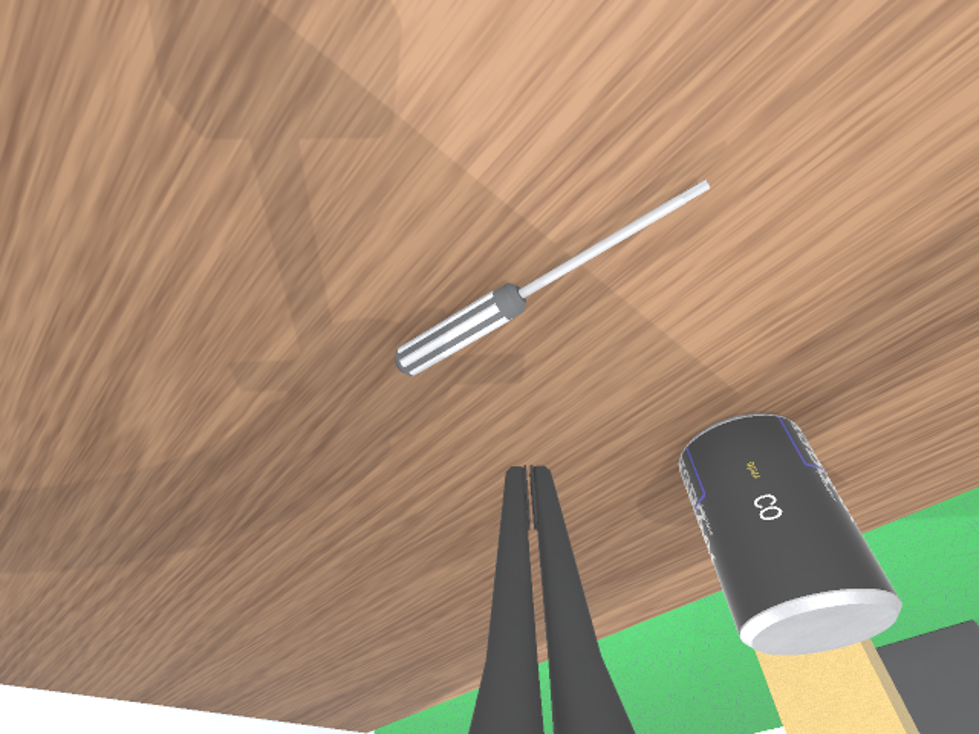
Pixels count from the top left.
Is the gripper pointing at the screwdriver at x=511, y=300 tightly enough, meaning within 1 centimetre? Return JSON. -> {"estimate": false}
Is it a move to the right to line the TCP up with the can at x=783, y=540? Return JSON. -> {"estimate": true}
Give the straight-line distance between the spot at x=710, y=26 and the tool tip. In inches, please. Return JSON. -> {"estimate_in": 6.1}
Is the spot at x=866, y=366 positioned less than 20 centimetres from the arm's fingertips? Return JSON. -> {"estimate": false}
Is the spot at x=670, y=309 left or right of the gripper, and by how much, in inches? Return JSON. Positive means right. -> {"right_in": 3.1}
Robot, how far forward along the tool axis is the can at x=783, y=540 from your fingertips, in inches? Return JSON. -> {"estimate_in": 2.0}
